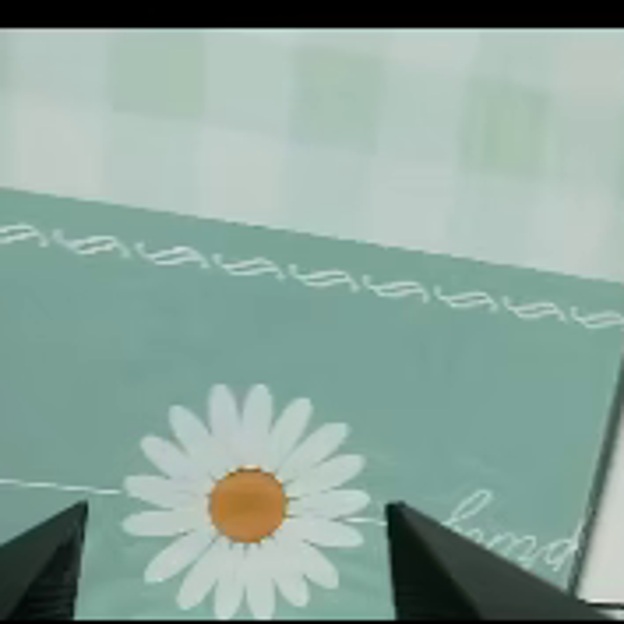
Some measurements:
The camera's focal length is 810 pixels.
excess range of the point at (579, 594) relative to the point at (118, 445) ... 8.1 centimeters
depth reading for the point at (354, 312) ... 40.0 centimeters
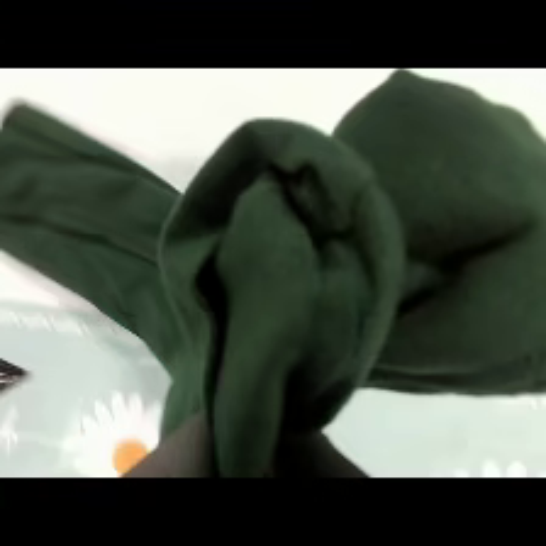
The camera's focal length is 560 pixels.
excess range of the point at (71, 461) relative to the point at (449, 400) ... 10.2 centimeters
depth reading for the point at (145, 120) ... 50.8 centimeters
